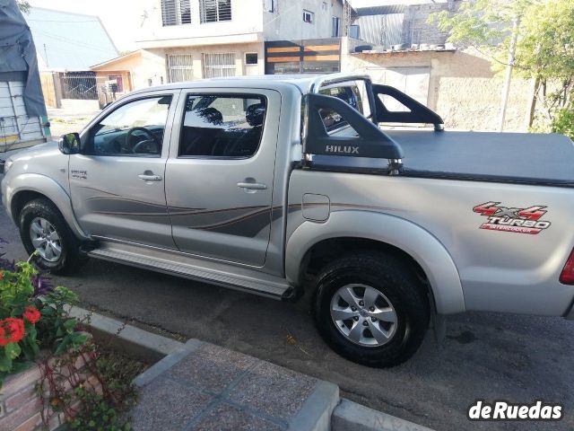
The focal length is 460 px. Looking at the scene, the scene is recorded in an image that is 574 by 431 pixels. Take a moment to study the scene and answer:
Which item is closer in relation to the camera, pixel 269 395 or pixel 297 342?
pixel 269 395

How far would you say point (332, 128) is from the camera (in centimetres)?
376

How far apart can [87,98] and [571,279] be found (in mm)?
31112

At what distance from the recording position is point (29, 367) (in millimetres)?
2045

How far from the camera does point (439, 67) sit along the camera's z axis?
54.0 feet

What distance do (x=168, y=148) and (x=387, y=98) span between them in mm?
14716

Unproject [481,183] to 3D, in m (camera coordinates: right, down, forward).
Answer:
(1.08, -0.18, 2.54)

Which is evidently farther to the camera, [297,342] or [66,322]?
[297,342]

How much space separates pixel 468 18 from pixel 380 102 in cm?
919

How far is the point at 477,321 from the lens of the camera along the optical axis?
3762mm

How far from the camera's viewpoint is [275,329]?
144 inches

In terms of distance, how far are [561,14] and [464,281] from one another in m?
9.19

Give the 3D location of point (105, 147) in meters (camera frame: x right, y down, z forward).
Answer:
(-1.63, -0.61, 4.10)

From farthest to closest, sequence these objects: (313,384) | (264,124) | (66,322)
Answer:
(264,124) > (313,384) > (66,322)

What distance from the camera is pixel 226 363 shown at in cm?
290

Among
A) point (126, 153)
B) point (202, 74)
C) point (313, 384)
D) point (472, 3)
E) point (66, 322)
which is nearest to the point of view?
point (66, 322)

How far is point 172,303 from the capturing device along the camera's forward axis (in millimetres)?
4055

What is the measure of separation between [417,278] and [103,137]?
119 inches

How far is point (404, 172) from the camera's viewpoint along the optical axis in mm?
2732

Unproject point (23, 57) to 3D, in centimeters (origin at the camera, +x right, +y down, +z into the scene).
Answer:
(-497, -297, 863)

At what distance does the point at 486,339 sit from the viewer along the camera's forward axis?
3492 millimetres

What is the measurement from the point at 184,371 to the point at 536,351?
250 centimetres

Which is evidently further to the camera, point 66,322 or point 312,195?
point 312,195
